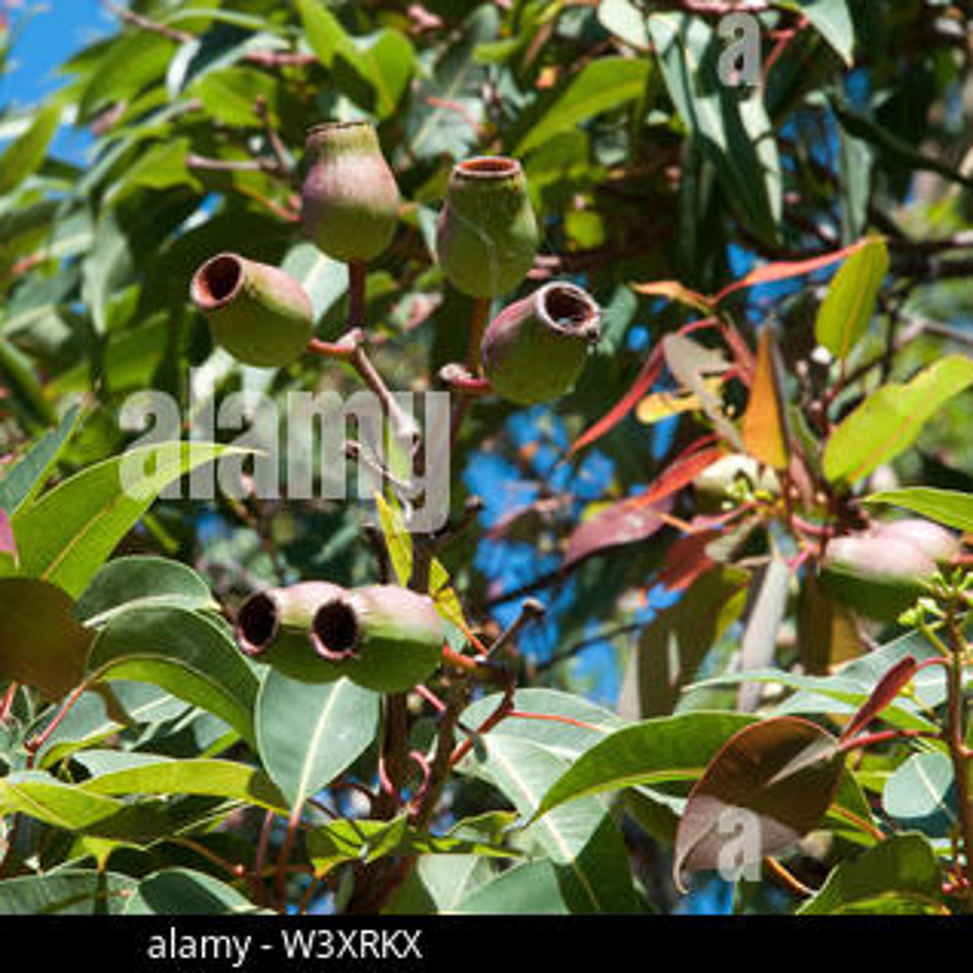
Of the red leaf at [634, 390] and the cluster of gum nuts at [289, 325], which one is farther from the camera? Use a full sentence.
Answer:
Of the two, the cluster of gum nuts at [289, 325] and the red leaf at [634, 390], the farther is the red leaf.
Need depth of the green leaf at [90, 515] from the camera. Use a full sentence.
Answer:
The camera sees the green leaf at [90, 515] at a depth of 62.9 cm.
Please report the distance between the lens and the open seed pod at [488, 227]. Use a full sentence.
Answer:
Seen from the camera, the open seed pod at [488, 227] lies at a depth of 57.8 cm.
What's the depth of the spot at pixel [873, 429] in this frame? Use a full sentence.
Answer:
From the viewpoint of this photo, the spot at pixel [873, 429] is 74.8 cm away.
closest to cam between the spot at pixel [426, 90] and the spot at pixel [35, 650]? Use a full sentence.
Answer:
Checking the spot at pixel [426, 90] against the spot at pixel [35, 650], the one with less depth is the spot at pixel [35, 650].
